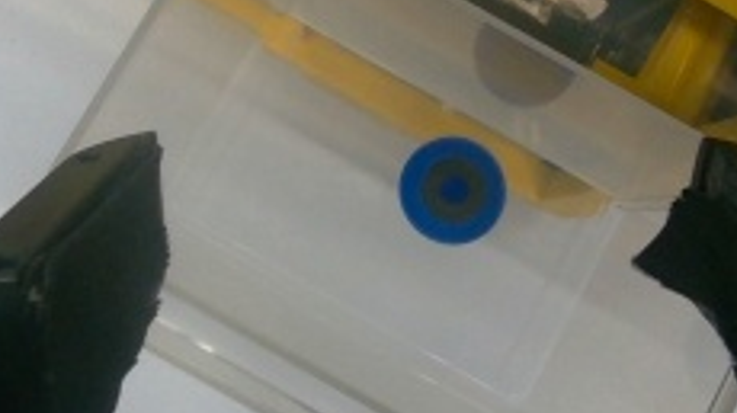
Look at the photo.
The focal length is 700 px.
1. Which way should the organiser at (485, 363) slide to reach the farther side edge of the photo, left or right? Return JSON.
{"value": "left"}
2. If the image centre were the origin and the x-axis pointed right, would the organiser at (485, 363)'s x value be positive or negative? Return JSON.
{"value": "positive"}
